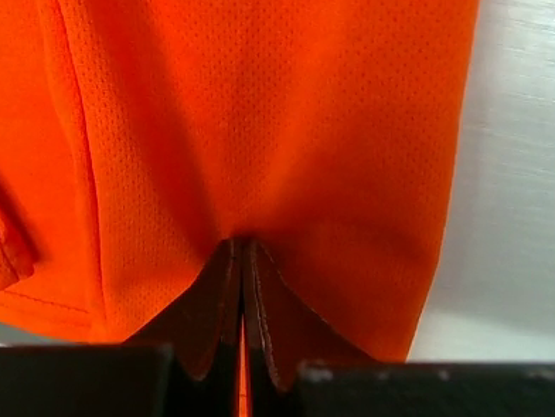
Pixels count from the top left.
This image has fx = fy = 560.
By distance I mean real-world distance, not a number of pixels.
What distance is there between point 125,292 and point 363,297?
It comes to 64 millimeters.
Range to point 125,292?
Point 125,292 sits about 152 millimeters away.
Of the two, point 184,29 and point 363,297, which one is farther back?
I think point 363,297.
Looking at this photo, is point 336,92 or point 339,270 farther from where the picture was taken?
Point 339,270 is deeper.
